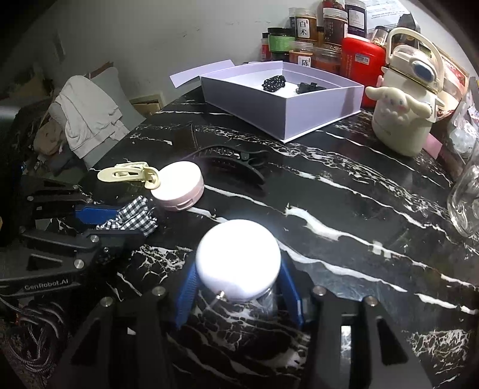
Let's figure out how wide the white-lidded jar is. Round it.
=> 5 cm
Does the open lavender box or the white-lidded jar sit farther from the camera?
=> The open lavender box
